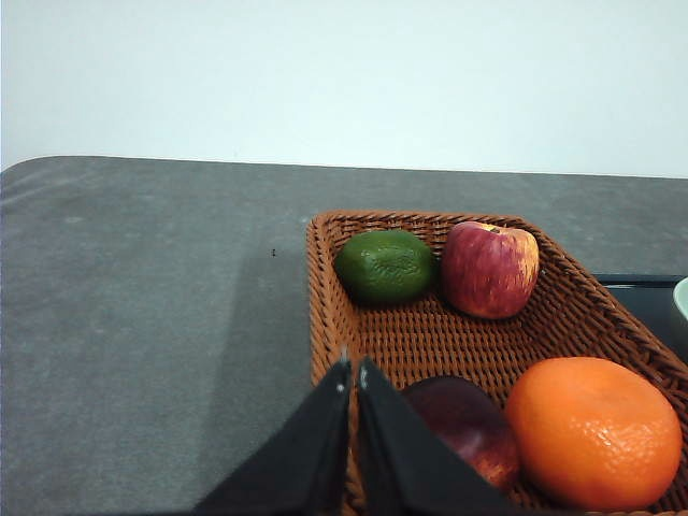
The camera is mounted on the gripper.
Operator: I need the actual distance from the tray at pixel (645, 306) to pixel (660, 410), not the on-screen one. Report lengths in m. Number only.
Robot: 0.240
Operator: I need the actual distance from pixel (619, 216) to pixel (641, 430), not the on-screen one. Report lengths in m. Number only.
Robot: 0.487
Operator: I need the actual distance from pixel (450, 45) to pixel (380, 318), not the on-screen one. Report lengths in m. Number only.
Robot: 0.468
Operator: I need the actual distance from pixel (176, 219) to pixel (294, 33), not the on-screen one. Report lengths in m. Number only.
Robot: 0.304
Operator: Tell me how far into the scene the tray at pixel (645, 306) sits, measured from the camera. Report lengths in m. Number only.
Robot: 0.428
